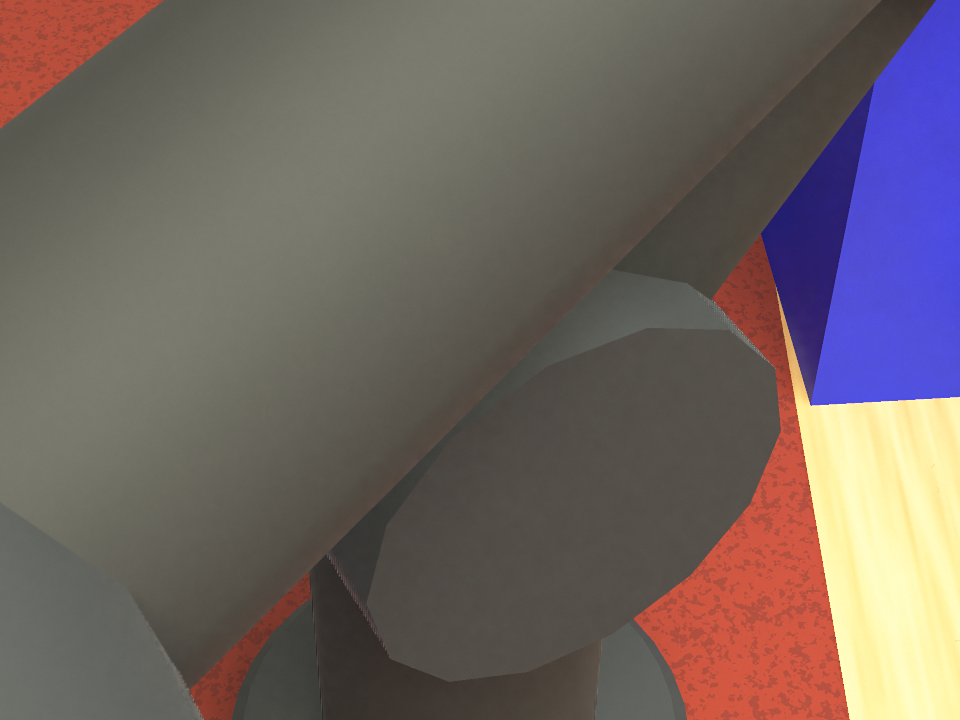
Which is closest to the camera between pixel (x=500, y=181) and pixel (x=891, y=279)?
pixel (x=500, y=181)
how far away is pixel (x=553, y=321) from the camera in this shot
about 10.7 inches
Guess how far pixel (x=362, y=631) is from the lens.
about 16.7 inches
